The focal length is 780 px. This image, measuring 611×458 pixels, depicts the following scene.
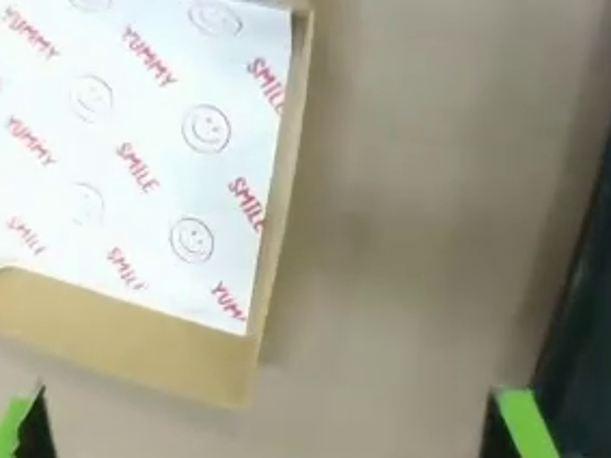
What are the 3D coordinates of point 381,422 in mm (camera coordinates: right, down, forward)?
(30, 74, 296)

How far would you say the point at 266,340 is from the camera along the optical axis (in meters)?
0.295

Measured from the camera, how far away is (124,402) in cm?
32.3

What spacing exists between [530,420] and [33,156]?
0.730 ft

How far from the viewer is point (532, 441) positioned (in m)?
0.124

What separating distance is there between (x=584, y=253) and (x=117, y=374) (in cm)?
17.3

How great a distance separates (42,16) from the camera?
25.7cm

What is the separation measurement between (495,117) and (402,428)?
0.407ft

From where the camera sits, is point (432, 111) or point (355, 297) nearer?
point (432, 111)

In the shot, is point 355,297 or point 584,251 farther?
point 355,297

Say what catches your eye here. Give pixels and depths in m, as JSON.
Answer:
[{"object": "paper-lined box", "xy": [126, 167], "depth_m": 0.285}]

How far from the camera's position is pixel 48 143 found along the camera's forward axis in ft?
0.939

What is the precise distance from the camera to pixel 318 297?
11.17 inches

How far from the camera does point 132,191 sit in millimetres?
287

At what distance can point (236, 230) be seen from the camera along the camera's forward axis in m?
0.282

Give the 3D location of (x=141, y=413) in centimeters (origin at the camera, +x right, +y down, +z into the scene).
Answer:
(-6.9, 7.9, 32.3)

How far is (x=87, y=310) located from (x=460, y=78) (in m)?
0.169
